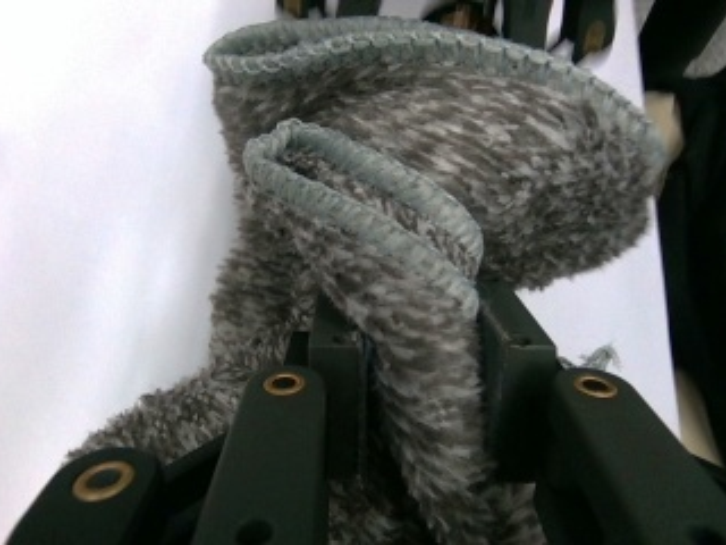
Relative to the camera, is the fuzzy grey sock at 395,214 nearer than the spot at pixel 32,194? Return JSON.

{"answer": true}

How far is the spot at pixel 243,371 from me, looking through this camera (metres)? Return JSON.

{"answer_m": 0.127}

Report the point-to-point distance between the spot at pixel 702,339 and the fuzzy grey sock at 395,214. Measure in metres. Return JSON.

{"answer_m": 0.259}

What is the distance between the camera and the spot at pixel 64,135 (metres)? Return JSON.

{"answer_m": 0.209}

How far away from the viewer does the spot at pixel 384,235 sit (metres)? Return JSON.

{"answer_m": 0.078}

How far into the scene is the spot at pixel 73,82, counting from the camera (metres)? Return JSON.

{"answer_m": 0.216}

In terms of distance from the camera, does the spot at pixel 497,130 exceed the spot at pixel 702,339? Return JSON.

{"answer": false}

